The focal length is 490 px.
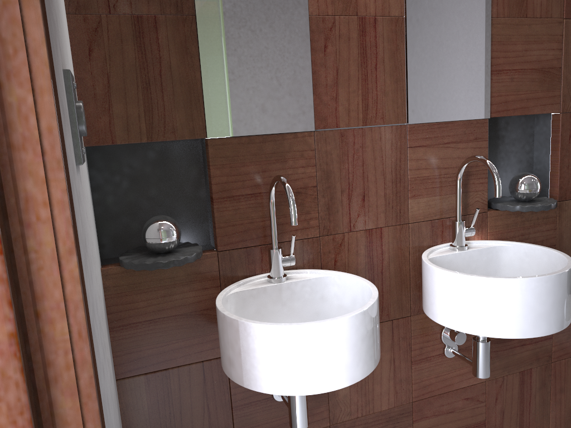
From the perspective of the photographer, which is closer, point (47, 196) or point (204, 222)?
point (47, 196)

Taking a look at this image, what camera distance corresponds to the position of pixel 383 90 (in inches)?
59.1

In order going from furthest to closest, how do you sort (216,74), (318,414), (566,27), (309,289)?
(566,27) > (318,414) > (309,289) > (216,74)

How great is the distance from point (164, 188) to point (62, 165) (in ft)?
2.67

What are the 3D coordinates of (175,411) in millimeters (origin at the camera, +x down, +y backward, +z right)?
(569, -1426, -318)

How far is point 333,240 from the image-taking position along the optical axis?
4.98 ft

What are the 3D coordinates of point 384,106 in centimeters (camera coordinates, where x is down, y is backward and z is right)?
(-33, -151, 30)

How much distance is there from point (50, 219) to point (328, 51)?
3.33 feet

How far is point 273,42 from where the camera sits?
53.5 inches

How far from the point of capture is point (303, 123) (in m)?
1.42

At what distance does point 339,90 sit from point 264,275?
0.59 metres

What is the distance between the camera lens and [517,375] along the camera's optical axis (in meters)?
1.87

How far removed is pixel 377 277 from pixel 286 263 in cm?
35

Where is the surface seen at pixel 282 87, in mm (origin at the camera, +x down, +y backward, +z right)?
(-356, -1388, -7)

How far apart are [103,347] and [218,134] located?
2.04ft

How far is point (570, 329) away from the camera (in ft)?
6.33

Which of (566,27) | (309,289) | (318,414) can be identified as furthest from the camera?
(566,27)

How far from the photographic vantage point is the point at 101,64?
48.3 inches

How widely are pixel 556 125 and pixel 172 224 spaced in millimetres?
1399

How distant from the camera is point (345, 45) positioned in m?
1.44

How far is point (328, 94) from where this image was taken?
1.44 metres

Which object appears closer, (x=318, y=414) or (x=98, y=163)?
(x=98, y=163)

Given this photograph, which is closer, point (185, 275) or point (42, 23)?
point (42, 23)
